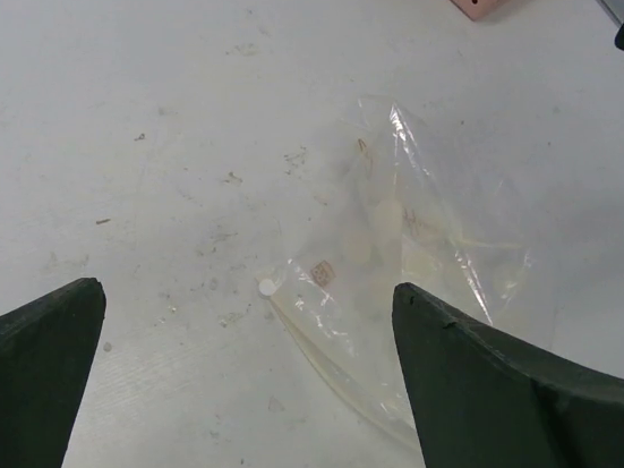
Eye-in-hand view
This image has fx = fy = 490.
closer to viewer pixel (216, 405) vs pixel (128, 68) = pixel (216, 405)
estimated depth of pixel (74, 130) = 43.9 centimetres
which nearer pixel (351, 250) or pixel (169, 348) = pixel (169, 348)
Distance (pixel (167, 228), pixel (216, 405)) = 15.7 centimetres
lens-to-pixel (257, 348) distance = 41.0 centimetres
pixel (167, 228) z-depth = 42.8 centimetres
